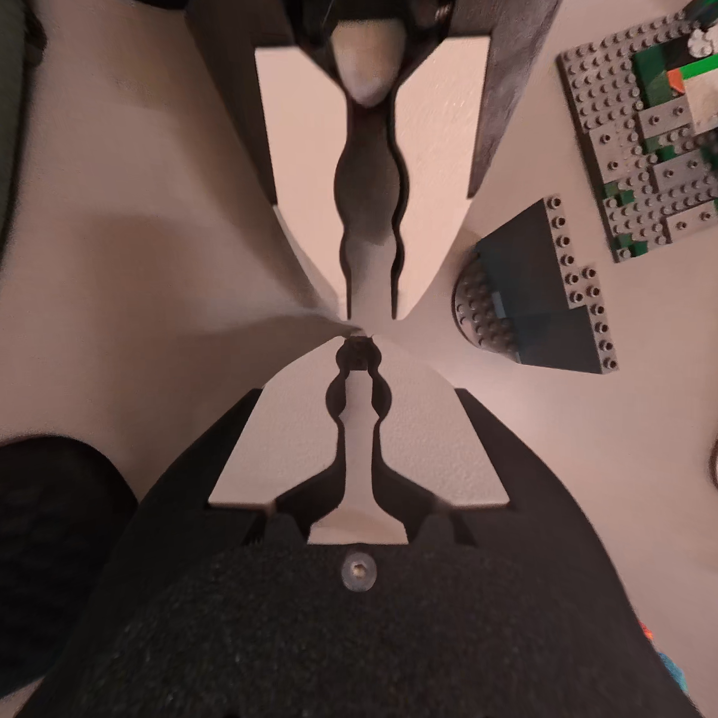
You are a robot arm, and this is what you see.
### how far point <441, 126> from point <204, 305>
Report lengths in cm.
About 14.9 cm.

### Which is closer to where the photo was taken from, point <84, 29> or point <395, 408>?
Point <395, 408> is nearer.

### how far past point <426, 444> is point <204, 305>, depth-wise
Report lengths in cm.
About 10.1 cm further away.

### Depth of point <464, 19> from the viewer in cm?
8.2 cm.

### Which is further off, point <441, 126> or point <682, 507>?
Point <682, 507> is further away.

